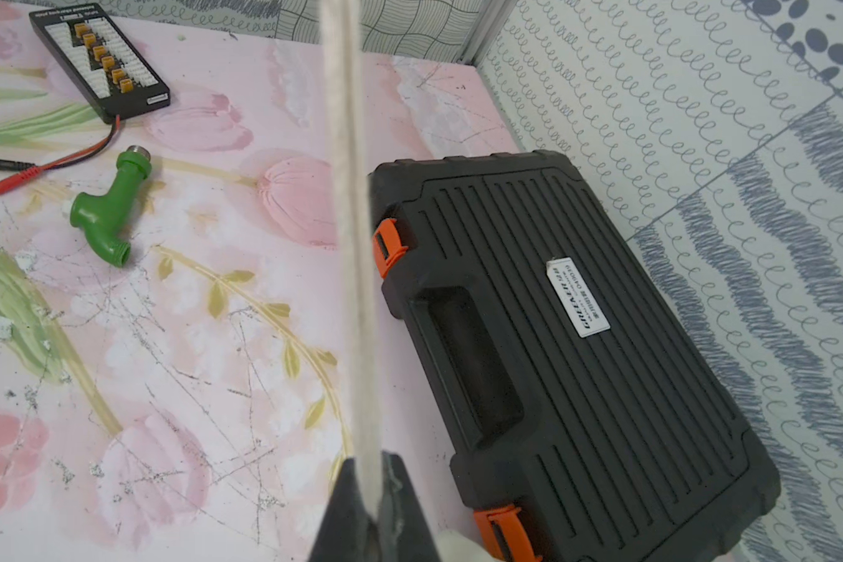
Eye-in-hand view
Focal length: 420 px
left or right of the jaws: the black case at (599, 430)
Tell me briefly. Right, no doubt.
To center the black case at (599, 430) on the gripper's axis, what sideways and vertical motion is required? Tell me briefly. The gripper should go 17.6 centimetres right and 17.7 centimetres down.
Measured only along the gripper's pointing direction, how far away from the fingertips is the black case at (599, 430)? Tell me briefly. 16.6 centimetres from the fingertips.
